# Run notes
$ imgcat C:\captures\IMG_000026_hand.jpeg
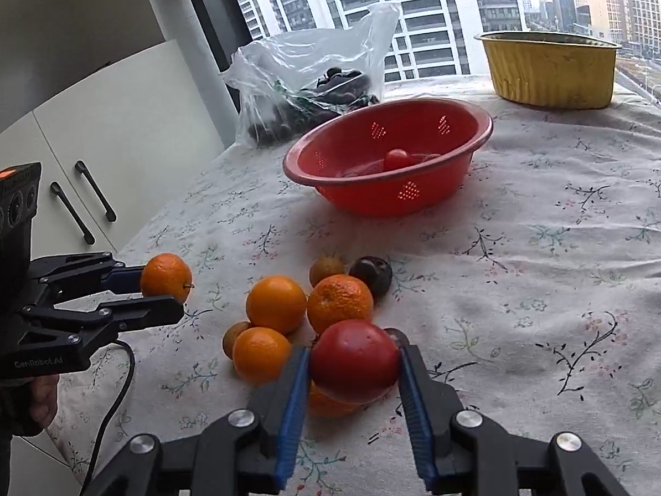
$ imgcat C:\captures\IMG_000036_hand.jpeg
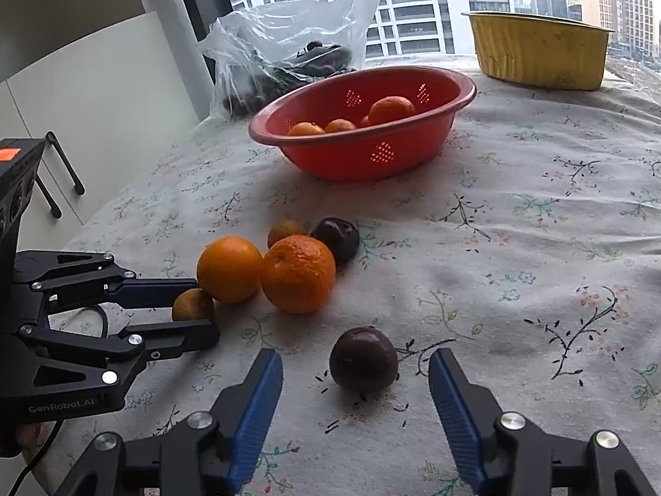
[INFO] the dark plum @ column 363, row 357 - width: 2.8cm
